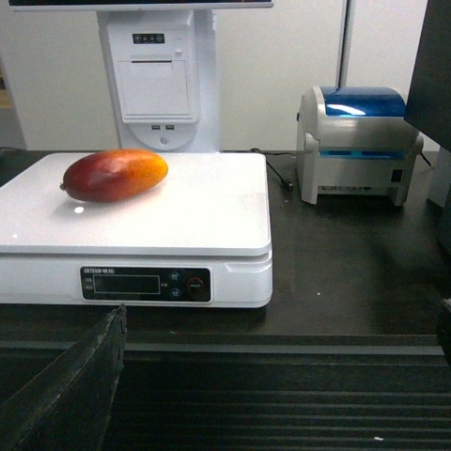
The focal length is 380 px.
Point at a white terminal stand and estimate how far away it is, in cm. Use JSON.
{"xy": [158, 52], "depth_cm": 57.1}
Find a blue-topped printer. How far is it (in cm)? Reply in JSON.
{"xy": [359, 147], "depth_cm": 58.8}
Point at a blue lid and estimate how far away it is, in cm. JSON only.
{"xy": [381, 105], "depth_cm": 58.1}
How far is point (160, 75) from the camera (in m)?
0.587
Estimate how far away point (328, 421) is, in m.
0.442
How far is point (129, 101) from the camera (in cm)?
61.0
